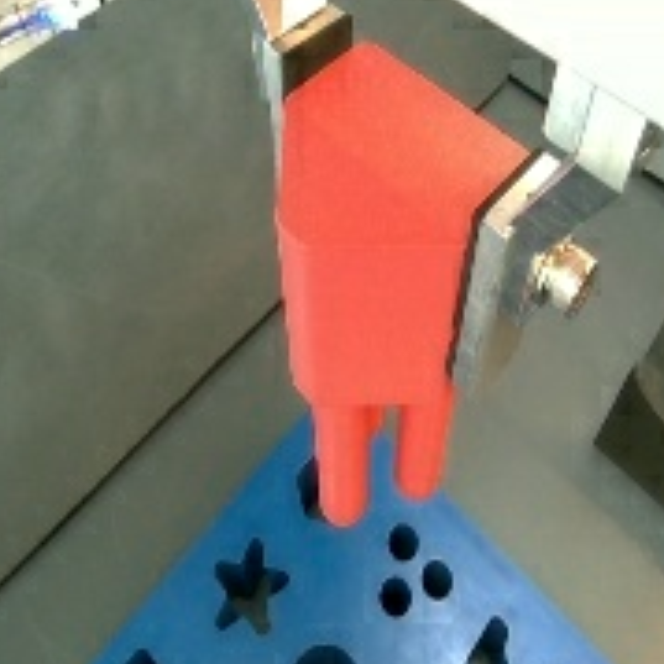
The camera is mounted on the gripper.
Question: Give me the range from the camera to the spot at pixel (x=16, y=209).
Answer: 401 millimeters

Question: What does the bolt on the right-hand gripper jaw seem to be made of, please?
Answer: It seems to be made of shiny metal.

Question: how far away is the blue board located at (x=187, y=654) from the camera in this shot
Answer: 328 millimeters

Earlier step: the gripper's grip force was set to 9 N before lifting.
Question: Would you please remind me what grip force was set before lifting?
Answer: The grip force was set to 9 N.

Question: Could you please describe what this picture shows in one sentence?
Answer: A gripper is holding a red block with rounded pegs on its underside above a blue board with holes of various shapes, on a grey surface.

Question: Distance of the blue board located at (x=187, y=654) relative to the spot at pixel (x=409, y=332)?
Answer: 261 millimeters

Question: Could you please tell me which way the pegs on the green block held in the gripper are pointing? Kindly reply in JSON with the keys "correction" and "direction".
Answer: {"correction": "The block held in the gripper is red, not green.", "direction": "down"}

